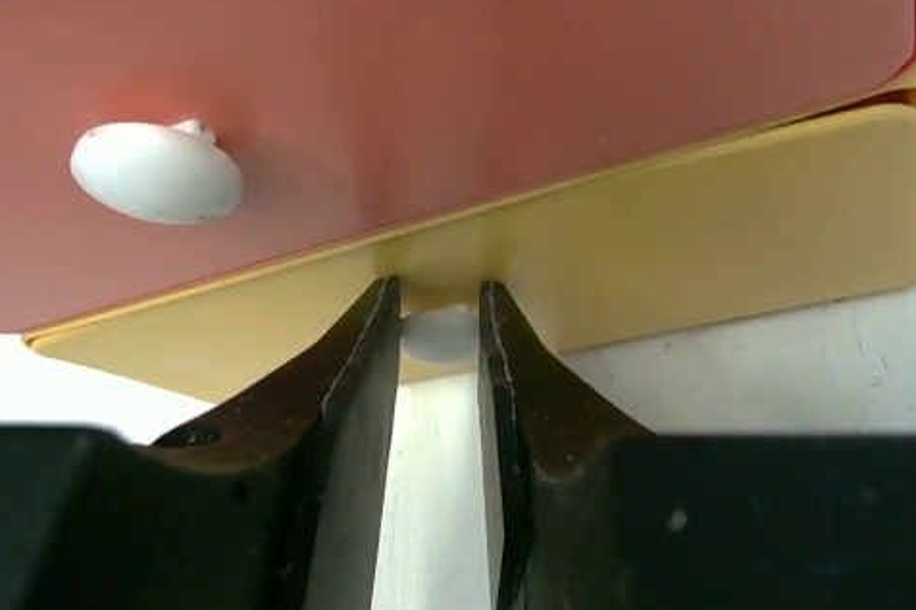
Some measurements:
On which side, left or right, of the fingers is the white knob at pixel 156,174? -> left
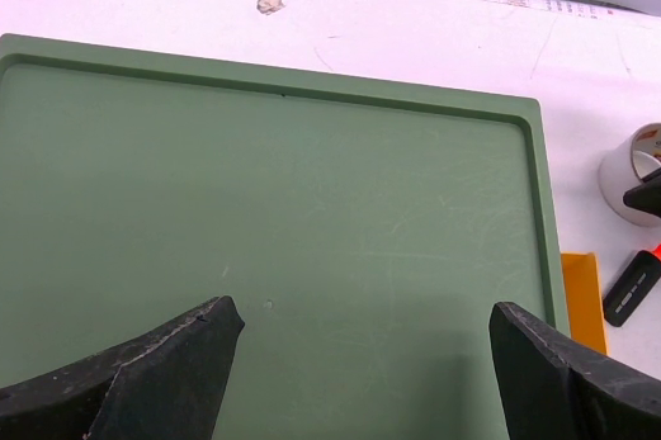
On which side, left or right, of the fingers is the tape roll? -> right
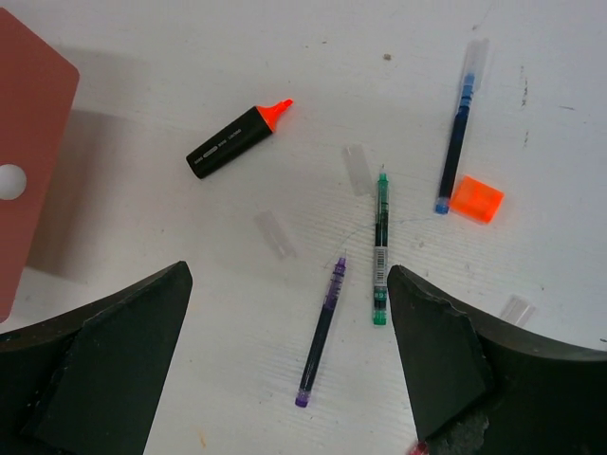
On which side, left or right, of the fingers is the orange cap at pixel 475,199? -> right
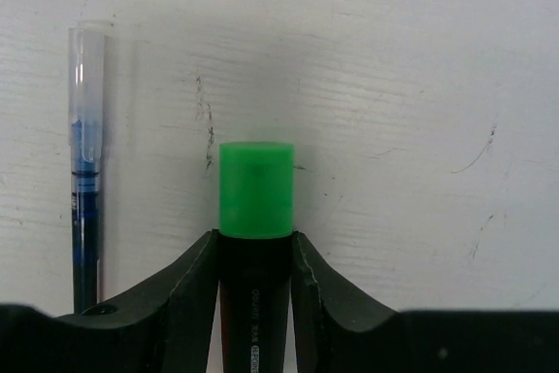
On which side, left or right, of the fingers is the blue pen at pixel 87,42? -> left
